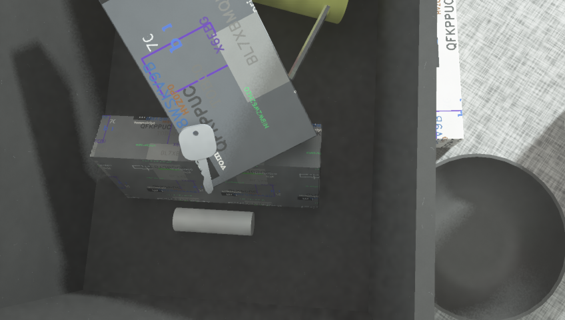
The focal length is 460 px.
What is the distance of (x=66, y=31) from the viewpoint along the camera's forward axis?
0.412 metres

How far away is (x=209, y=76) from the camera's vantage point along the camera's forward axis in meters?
0.329

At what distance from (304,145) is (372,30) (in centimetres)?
17.8

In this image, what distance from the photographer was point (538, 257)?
0.418 metres

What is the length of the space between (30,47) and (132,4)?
0.112 metres

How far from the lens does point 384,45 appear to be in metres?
0.406

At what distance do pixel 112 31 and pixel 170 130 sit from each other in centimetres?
17.9

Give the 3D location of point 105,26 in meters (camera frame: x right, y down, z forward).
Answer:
(-0.184, -0.139, 0.482)

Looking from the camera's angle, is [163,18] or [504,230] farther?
[504,230]

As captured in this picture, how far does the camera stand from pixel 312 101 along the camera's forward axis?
1.553 ft

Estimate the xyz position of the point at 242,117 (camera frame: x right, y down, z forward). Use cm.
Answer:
(-3.0, -3.1, 33.9)

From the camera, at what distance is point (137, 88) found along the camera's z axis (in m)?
0.491

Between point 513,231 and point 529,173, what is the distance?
0.059 meters

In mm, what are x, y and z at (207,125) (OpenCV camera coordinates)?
(-54, -25, 334)

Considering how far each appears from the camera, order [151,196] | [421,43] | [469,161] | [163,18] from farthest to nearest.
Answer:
[151,196] → [469,161] → [163,18] → [421,43]

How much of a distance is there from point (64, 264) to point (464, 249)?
1.220 feet

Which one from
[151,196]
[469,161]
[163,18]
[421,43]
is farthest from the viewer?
[151,196]

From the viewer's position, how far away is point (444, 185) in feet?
1.441

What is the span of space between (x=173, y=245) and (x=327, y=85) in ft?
0.733

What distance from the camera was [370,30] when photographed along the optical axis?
1.577 ft

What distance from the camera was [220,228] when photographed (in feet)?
1.441

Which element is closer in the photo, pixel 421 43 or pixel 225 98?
pixel 421 43
